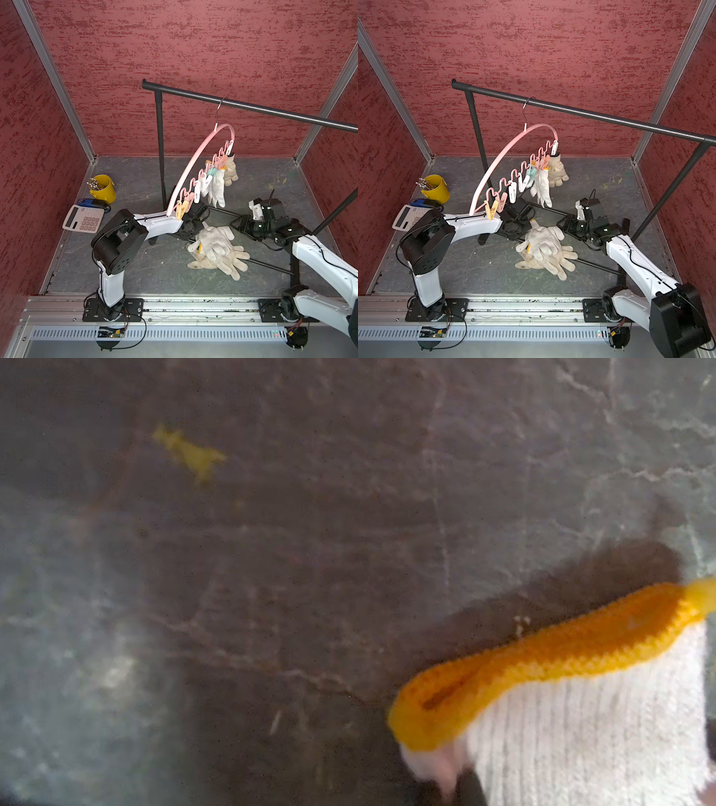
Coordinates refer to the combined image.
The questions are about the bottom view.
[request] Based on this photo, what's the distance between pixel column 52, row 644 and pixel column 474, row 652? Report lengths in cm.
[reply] Approximately 7.1 cm
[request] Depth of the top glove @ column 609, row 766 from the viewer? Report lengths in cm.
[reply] Approximately 9.1 cm
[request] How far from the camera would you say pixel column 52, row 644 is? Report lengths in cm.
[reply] Approximately 7.9 cm
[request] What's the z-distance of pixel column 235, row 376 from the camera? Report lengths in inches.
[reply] Approximately 2.7 in
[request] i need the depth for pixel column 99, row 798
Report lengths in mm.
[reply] Approximately 88 mm
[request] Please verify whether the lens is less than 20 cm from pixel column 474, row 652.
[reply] Yes
